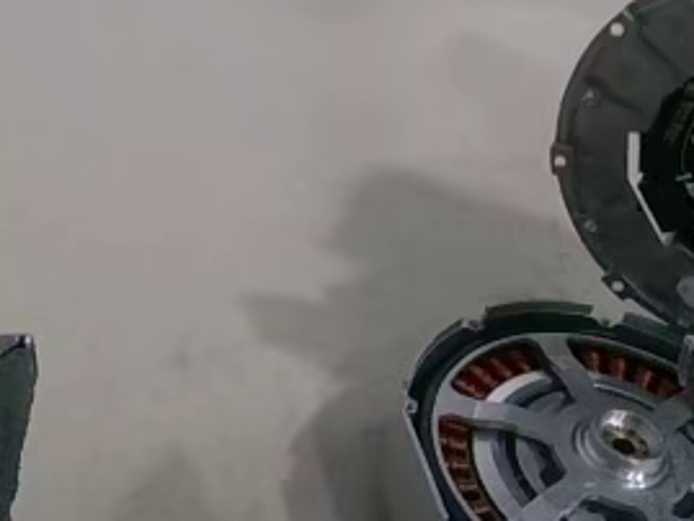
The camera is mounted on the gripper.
Along the camera's viewing axis, the spot at (403, 465) is 7.4 inches out.
Along the camera's viewing axis, the spot at (292, 475) is 8.6 inches out.
Along the camera's viewing axis, the spot at (517, 475) is 7.3 inches out.
